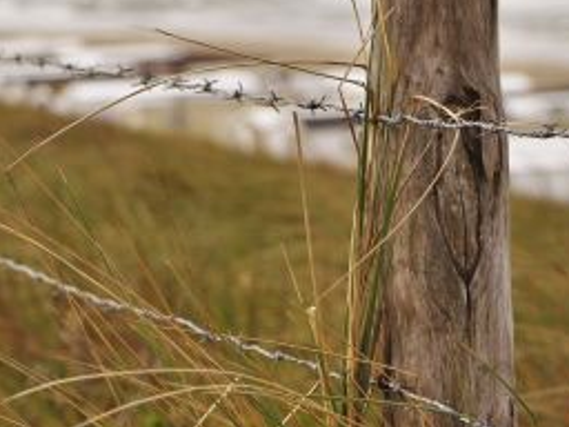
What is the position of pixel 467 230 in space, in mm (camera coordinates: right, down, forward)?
(207, 18, 1896)

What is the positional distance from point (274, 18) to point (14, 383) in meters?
45.9

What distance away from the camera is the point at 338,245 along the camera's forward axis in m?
5.56

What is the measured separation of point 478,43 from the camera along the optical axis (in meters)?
1.89

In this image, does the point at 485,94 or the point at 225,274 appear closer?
the point at 485,94

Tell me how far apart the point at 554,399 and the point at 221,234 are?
2.53 meters

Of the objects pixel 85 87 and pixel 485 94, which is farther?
pixel 85 87

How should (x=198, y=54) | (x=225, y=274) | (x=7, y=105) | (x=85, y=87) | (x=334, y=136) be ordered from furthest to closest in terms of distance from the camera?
(x=198, y=54) > (x=85, y=87) > (x=334, y=136) > (x=7, y=105) > (x=225, y=274)

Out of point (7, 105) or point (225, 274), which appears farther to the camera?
point (7, 105)

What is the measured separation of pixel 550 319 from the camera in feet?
13.7

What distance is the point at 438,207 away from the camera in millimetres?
1893

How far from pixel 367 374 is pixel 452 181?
0.26 metres

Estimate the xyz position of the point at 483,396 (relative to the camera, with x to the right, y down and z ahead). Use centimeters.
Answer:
(23, 21, 193)

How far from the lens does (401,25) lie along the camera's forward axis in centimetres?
190

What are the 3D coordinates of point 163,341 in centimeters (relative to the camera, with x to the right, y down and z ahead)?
(-16, 17, 220)

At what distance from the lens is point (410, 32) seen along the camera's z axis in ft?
6.22

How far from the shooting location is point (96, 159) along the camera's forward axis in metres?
7.05

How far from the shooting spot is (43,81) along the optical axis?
30.0 meters

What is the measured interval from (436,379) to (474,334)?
7cm

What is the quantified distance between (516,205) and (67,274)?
414cm

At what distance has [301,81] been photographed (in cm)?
3804

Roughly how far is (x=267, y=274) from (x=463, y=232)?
3.20m

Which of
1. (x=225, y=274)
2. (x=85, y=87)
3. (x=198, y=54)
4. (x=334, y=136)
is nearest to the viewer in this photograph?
(x=225, y=274)
